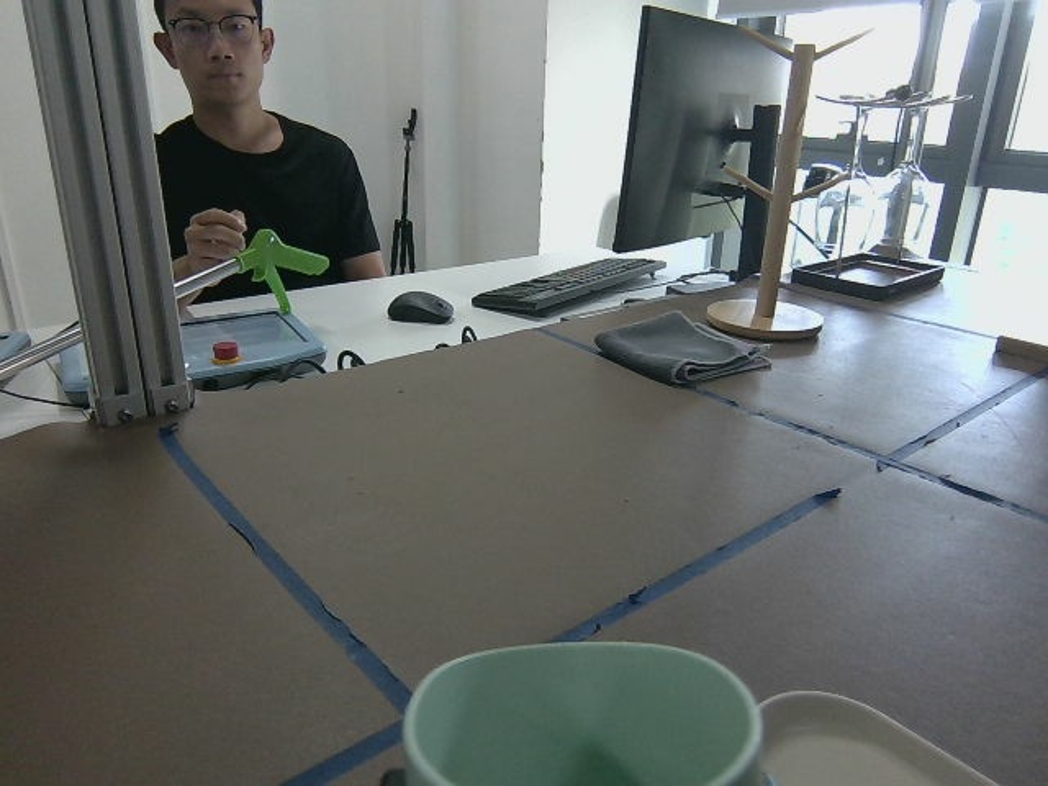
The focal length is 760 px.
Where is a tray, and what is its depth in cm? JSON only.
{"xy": [875, 277], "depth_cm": 106.4}
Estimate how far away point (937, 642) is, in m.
0.364
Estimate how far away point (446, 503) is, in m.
0.477
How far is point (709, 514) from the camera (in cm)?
47.2
